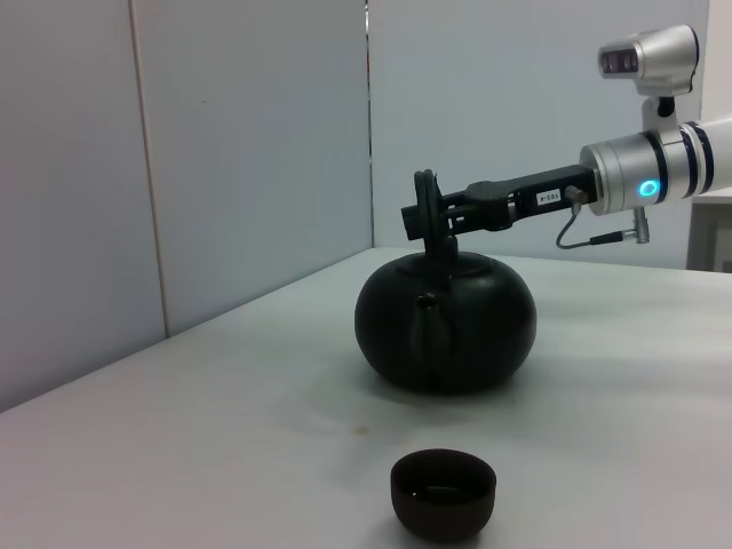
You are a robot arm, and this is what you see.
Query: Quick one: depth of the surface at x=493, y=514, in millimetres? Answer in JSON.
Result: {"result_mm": 358}
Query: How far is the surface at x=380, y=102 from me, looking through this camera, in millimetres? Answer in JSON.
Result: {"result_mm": 930}
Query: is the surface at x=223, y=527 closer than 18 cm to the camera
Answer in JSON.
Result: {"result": false}
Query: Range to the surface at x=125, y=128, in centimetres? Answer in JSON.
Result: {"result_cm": 57.5}
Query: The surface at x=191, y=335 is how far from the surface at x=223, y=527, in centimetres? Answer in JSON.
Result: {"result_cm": 31.5}
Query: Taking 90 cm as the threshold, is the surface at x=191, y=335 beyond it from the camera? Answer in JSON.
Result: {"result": false}
